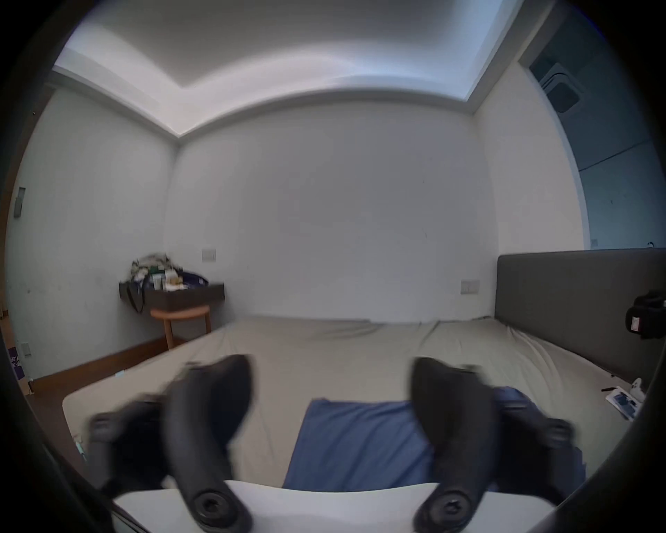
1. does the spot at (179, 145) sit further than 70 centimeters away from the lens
Yes
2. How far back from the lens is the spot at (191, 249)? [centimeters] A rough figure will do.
158 centimeters
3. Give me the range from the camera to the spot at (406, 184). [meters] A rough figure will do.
1.32 meters
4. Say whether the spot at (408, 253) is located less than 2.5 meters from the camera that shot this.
Yes
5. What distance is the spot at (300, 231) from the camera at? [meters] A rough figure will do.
1.44 meters
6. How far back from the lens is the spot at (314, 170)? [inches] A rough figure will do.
56 inches
